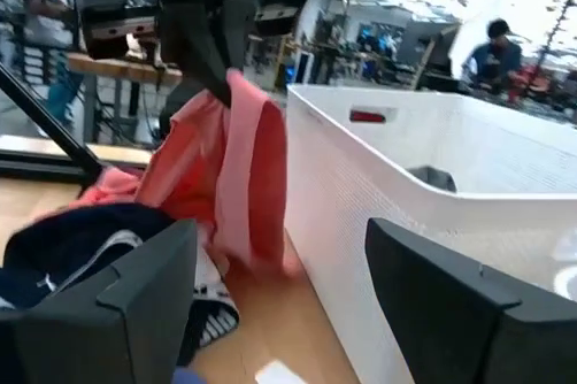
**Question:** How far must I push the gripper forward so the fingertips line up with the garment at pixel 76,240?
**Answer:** 9.0 inches.

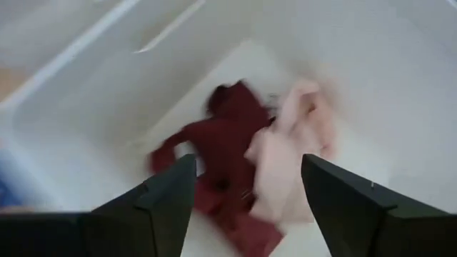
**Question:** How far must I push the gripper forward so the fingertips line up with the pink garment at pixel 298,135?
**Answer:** 6.8 inches.

